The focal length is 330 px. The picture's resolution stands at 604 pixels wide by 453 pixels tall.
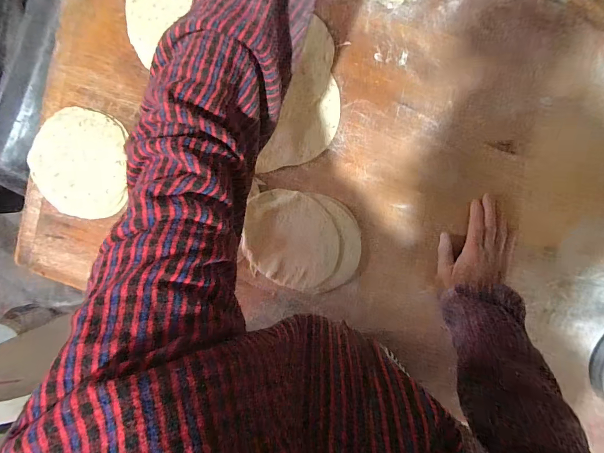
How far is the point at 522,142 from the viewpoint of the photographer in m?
0.472

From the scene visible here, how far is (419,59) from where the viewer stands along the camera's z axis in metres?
0.467

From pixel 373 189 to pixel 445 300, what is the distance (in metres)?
0.193

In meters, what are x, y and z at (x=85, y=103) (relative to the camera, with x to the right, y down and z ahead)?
(-0.344, -0.195, 0.522)

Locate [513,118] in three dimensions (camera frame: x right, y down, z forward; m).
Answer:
(0.303, -0.155, 0.471)

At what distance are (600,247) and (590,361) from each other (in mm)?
175

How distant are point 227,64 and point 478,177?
38.8cm

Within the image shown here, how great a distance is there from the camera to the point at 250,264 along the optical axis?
52.6 centimetres

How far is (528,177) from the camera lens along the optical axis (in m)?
0.476

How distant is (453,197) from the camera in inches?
19.09

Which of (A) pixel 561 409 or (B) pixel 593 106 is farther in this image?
(B) pixel 593 106

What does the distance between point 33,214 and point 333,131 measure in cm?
51.3

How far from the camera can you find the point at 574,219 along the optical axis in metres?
0.479

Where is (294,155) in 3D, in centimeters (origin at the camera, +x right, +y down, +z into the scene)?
(-1.2, -10.7, 49.4)

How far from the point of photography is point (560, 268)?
488mm

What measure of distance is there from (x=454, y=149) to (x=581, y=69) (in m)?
0.195

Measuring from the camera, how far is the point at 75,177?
524 mm

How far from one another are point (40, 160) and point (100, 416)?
1.780ft

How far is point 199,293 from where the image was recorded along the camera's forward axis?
0.195 metres
